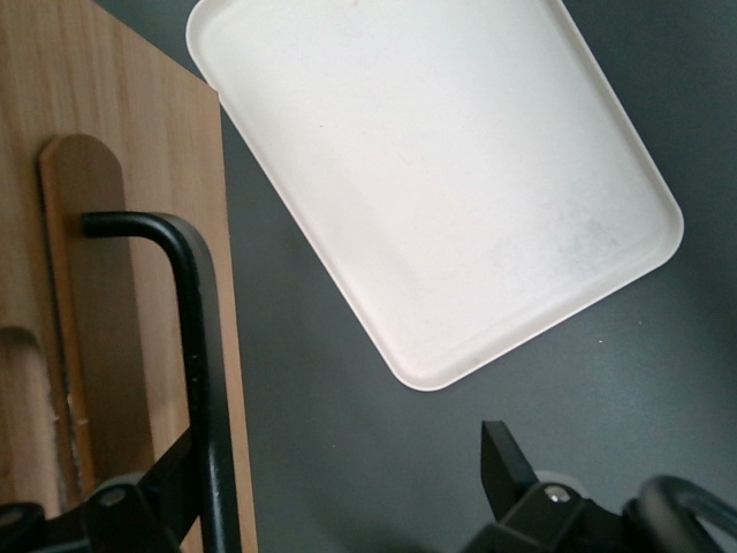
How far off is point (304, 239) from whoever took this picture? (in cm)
The estimated depth of point (304, 239) from the camera is 39.0 cm.
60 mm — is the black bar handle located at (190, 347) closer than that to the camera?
No
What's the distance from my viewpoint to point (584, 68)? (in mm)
The range from the camera to point (584, 68) is 350 mm.
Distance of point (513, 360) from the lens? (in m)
The distance from the camera to point (513, 360) is 0.390 m.
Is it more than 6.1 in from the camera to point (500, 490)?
No
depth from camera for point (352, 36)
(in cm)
Looking through the camera, point (352, 36) is about 36.2 cm away.
